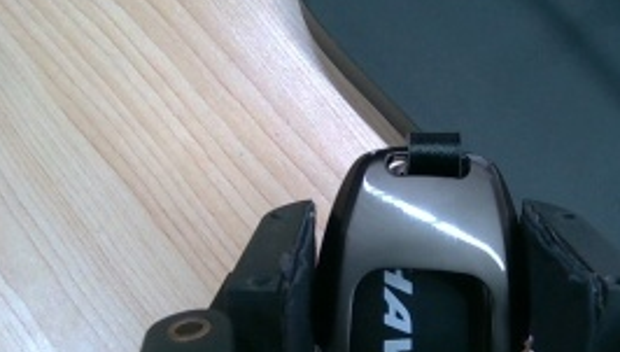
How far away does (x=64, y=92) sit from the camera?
260 mm

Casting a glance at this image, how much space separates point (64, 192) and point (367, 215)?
0.669 ft

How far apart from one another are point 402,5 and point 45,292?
20.9 cm

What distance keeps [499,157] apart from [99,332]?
191mm

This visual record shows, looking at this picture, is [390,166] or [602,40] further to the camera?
[602,40]

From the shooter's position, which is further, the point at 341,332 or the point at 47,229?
the point at 47,229

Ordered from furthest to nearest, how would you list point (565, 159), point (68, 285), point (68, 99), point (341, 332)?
point (68, 99), point (68, 285), point (565, 159), point (341, 332)

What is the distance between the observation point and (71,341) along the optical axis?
0.748ft

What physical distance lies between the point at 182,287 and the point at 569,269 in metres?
0.19

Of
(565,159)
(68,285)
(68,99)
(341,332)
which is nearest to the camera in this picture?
(341,332)

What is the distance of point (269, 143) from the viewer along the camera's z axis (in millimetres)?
238

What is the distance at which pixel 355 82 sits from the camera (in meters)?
0.23

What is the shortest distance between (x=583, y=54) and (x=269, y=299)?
0.714ft

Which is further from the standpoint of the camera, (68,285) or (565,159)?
(68,285)

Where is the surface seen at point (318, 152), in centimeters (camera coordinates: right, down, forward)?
(0.4, -1.0, 23.3)

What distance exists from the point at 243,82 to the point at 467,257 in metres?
0.19

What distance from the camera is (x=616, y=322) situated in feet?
0.20

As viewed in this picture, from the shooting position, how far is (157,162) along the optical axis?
24.4 cm

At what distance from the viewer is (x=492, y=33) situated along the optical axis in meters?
0.23

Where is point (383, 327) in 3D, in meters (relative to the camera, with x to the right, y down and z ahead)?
(0.012, 0.024, 0.078)

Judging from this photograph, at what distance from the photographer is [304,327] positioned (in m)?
0.08

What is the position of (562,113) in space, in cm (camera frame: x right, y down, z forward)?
(11.5, -2.9, 22.0)

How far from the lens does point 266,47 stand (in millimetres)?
250
